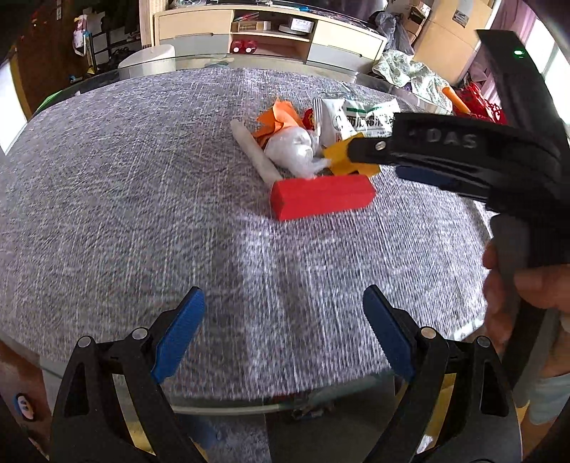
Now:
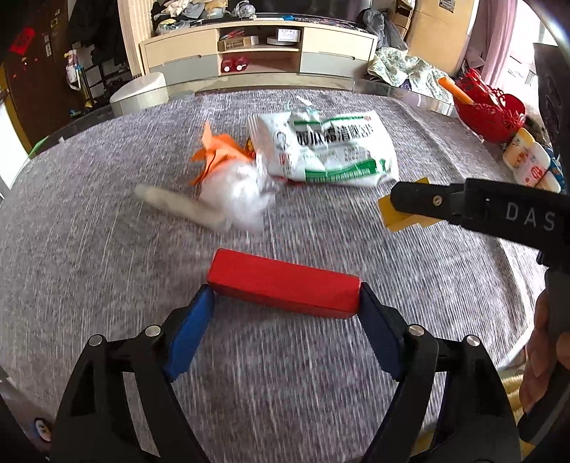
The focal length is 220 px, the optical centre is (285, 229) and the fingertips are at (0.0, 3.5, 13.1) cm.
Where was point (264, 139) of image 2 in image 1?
[323, 118]
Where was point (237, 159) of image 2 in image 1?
[299, 127]
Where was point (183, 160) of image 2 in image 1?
[239, 115]
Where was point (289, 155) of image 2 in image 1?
[341, 134]
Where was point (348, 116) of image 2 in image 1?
[381, 108]
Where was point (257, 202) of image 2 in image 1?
[314, 163]
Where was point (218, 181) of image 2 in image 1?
[285, 141]
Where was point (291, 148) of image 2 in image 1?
[344, 129]
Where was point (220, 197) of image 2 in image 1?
[287, 152]
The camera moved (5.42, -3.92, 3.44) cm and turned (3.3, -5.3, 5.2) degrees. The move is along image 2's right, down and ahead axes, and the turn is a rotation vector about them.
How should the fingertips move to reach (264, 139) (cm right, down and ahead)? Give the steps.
Same point in image 1: (323, 118)
Lens distortion: too large to triangulate
Depth by eye: about 14.1 cm
Right of the camera: about -1.5 cm
Down from the camera: about -6.2 cm
From the fingertips = (right, down, depth) - fingertips = (-1.5, -6.2, 14.1) - (0.0, 3.5, 13.1) = (-1.5, -9.7, 1.0) cm
If I closed now, would that point be between the fingertips? no
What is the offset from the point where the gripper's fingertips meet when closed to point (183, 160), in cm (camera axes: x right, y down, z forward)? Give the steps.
Same point in image 1: (239, 115)
Lens distortion: significant, but it mostly cancels in the depth
Without the rotation = (239, 115) rotated by (-3.3, 5.3, -5.2) degrees = (252, 136)
Disparity in x = 252 - 183 = 69 px
Pixels from centre = 252 - 285 = -33 px
Depth = (focal length * move right - pixels from centre * move ahead) / disparity = (220 * 5.42 - (-33) * 3.44) / 69 = (1192.4 - (-113.52)) / 69 = 1305.92 / 69 = 18.9 cm
Right of the camera: about -9.9 cm
Down from the camera: about -6.6 cm
From the fingertips = (right, down, depth) - fingertips = (-9.9, -6.6, 18.9) - (0.0, 3.5, 13.1) = (-9.9, -10.1, 5.8) cm
If I closed now, would that point be between the fingertips? no
